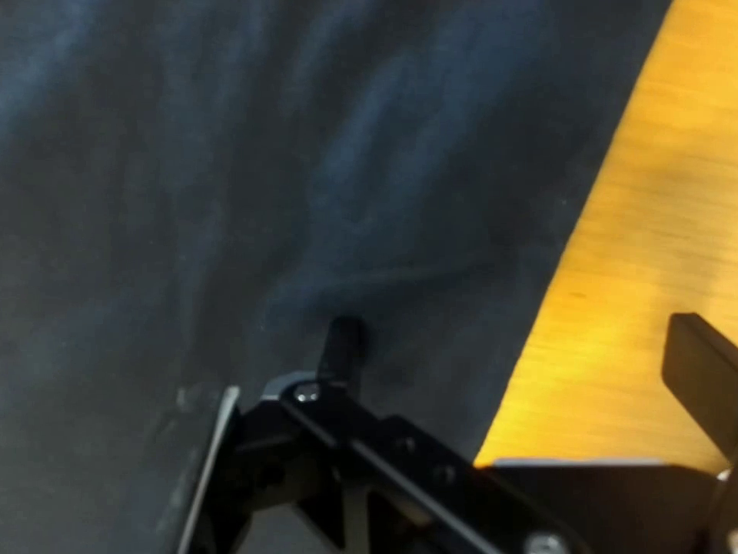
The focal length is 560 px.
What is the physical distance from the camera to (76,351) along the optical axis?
0.556ft

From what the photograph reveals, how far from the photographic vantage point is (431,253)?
0.159 metres

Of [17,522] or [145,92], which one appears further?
[17,522]

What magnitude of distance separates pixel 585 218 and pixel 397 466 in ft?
0.335

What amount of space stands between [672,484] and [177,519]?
0.247 ft

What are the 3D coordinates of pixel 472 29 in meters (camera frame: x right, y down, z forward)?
(0.027, -0.064, 0.145)

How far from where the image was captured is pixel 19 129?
15.1cm

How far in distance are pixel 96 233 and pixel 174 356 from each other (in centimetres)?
4.0

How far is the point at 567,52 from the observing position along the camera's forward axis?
0.146m

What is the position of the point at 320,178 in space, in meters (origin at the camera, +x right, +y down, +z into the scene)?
(-0.013, -0.027, 0.155)

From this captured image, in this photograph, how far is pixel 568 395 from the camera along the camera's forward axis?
0.174 metres

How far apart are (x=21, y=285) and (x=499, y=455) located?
0.150 meters

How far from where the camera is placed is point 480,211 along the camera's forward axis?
0.513 ft

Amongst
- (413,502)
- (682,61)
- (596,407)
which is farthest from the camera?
(596,407)

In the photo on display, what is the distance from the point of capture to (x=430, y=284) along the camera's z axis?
0.161 m

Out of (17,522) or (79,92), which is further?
(17,522)

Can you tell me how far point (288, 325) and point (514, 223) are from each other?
72mm

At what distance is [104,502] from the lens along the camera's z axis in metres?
0.183

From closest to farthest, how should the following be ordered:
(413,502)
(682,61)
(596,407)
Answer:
(413,502)
(682,61)
(596,407)

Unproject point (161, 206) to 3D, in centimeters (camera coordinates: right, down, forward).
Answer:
(-5.6, -1.9, 15.8)

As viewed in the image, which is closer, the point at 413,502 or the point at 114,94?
the point at 413,502

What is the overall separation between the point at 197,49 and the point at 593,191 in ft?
0.367

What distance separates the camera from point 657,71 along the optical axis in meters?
0.147
